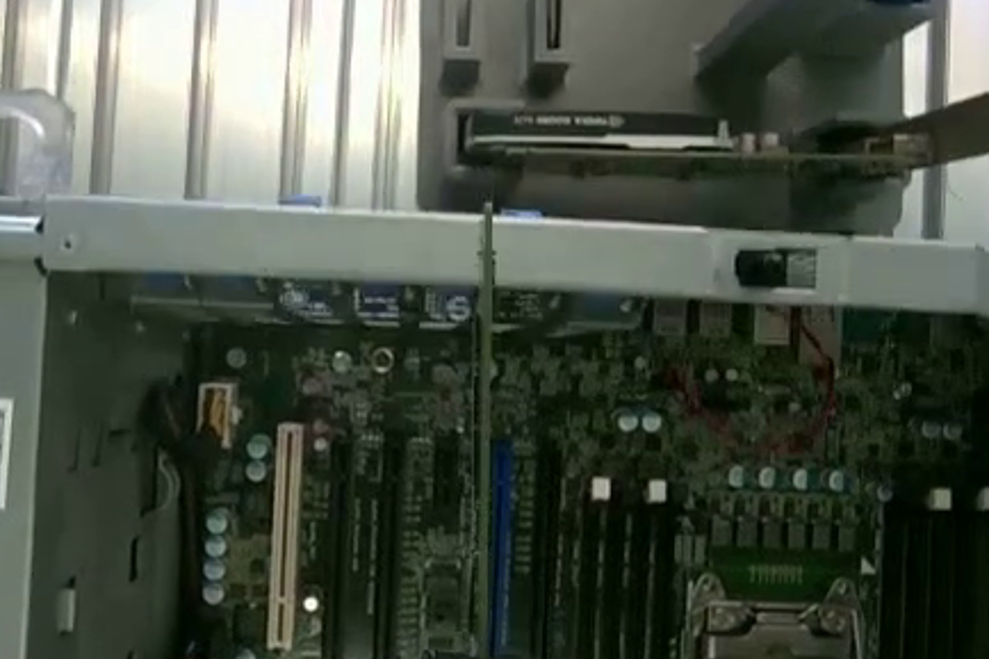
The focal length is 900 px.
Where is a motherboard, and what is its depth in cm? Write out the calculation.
Pixel: (698, 466)
Endpoints: (198, 512), (882, 557)
Span in pixels = √((882 − 198)² + (557 − 512)²) = 685 px
True span ≈ 27.7 cm
Depth = focal length × true span ÷ span in pixels = 900 × 27.7 ÷ 685 = 36.4 cm
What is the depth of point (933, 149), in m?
0.303
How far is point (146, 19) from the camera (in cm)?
37.7
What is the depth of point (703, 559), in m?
0.361
